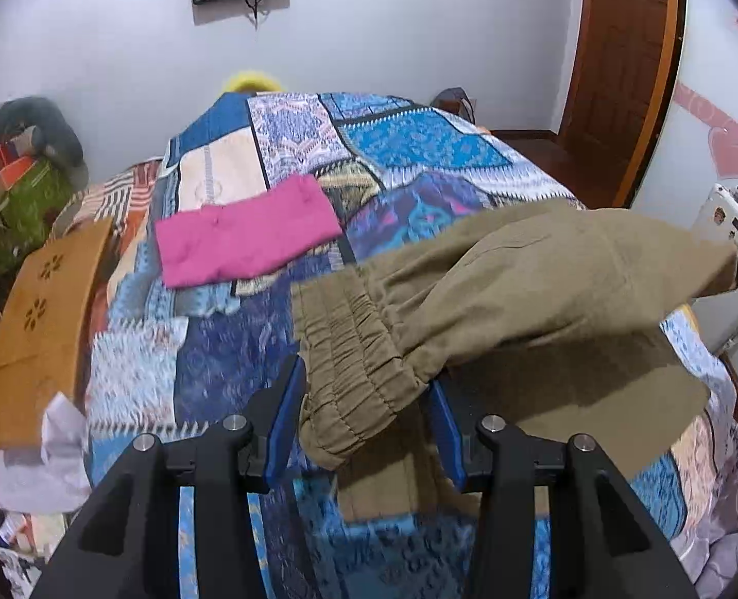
From the viewpoint of this photo, the bed at (238,363) is 278 millimeters away.
The distance between the camera and the folded pink garment at (243,240) comes out to 413 millimeters.
The distance separating the bed at (238,363) and the folded pink garment at (243,240) is roughly 204 millimeters.
Comparing how far the point at (188,506) and the point at (544,149) are from the camera, the farther is the point at (544,149).
